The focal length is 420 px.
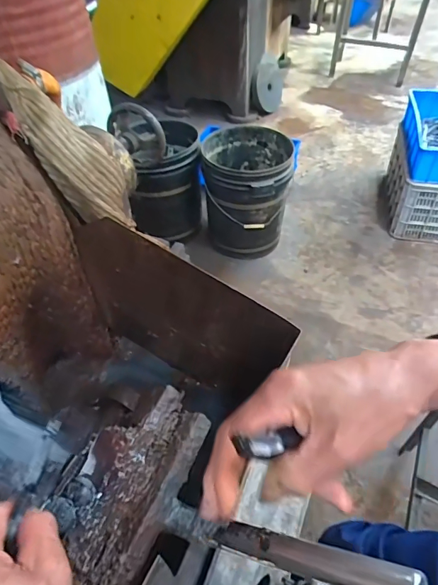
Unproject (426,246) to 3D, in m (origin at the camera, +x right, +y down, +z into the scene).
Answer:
(0.906, -0.200, 1.824)

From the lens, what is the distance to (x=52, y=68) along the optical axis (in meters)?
1.483

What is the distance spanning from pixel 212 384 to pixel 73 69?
151.4cm

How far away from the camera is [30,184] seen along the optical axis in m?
0.434

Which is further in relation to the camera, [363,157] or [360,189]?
[363,157]

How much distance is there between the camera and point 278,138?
5.722ft

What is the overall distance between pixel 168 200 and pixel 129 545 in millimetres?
1590

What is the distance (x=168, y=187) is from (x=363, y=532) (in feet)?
4.717

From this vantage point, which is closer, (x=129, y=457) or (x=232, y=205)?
(x=129, y=457)

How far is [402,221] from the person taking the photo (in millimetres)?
1807

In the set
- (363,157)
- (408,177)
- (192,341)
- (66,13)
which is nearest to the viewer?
(192,341)

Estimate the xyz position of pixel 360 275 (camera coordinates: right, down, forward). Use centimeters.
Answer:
(58.2, -6.9, 171.8)

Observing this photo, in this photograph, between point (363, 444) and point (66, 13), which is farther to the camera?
point (66, 13)

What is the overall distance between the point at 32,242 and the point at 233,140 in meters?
1.459

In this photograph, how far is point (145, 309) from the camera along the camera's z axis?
503mm

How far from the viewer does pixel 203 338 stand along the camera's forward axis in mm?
489

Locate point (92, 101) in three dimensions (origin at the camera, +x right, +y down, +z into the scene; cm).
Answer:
(-51.6, -77.9, 170.1)

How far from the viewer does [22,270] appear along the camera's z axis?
1.526 ft

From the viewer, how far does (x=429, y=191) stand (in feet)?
5.505

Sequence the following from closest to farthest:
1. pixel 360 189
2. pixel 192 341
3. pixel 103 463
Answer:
1. pixel 103 463
2. pixel 192 341
3. pixel 360 189

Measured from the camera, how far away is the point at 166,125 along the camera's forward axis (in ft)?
5.711

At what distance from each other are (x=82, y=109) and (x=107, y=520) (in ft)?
5.502

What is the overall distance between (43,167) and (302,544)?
427 mm
